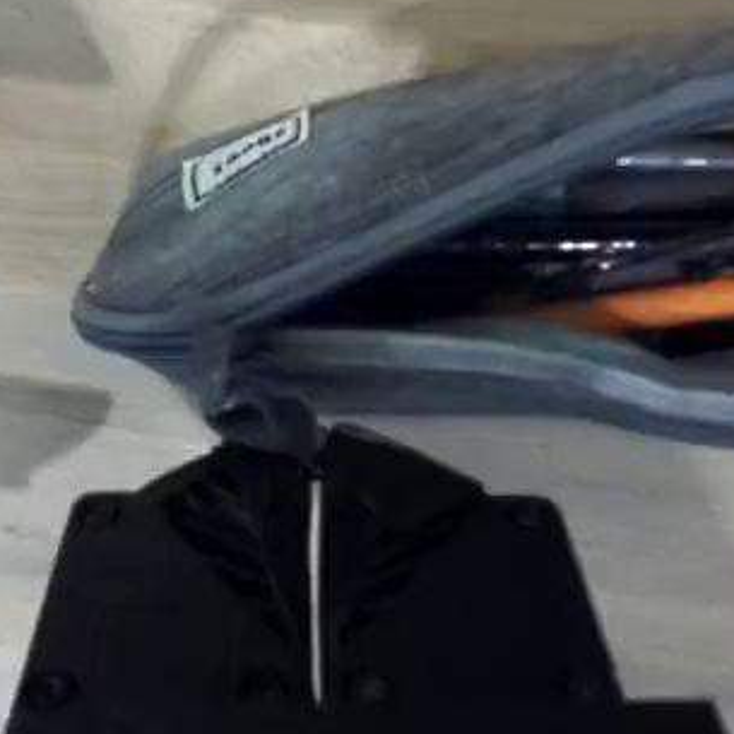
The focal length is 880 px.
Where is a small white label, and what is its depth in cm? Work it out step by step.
Position in the image: (232, 160)
Edges: (183, 189), (308, 112)
Size in pixels = sqrt((308 - 183)^2 + (189 - 112)^2) = 147 px
Actual size: about 3.6 cm
Depth = focal length * actual size / size in pixels = 880 * 3.6 / 147 = 21.6 cm
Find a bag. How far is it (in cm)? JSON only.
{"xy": [311, 196], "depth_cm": 19.9}
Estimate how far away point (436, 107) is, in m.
0.202
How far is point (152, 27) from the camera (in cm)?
25.8
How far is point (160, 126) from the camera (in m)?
0.267
